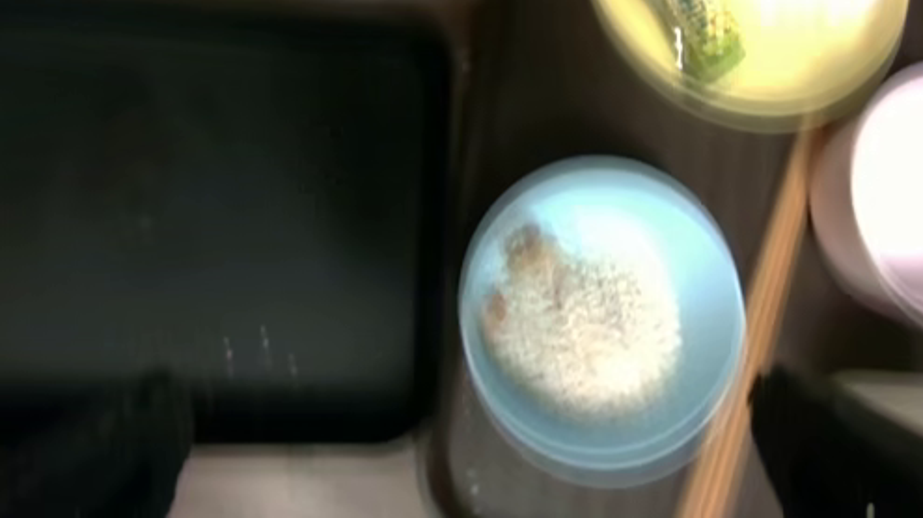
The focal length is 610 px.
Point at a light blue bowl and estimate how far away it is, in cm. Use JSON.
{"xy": [597, 200], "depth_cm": 28.7}
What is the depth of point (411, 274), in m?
0.283
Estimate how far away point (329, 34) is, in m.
0.296
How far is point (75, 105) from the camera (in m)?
0.274
